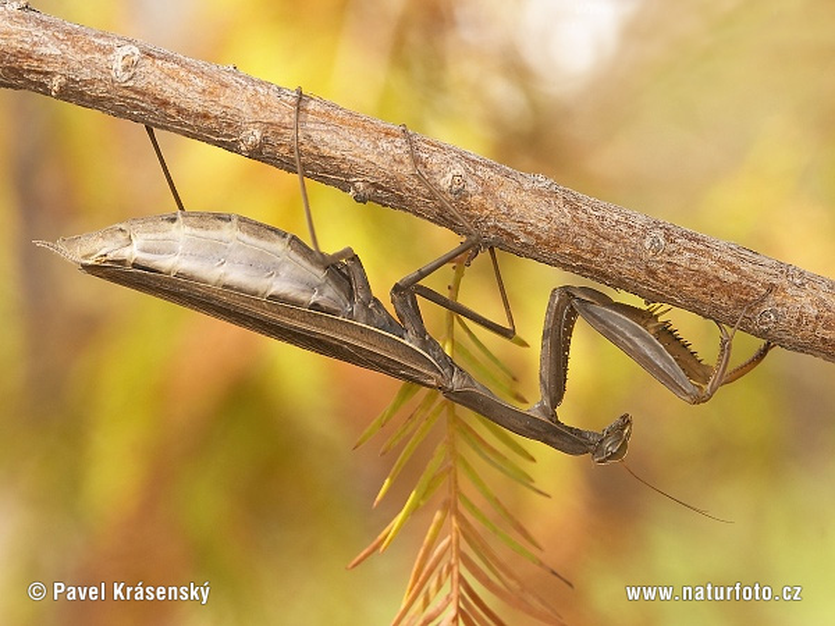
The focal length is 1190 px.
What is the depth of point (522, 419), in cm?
14.0
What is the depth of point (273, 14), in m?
0.18
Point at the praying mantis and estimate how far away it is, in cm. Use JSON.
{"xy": [358, 317], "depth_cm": 14.0}
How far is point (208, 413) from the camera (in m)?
0.17
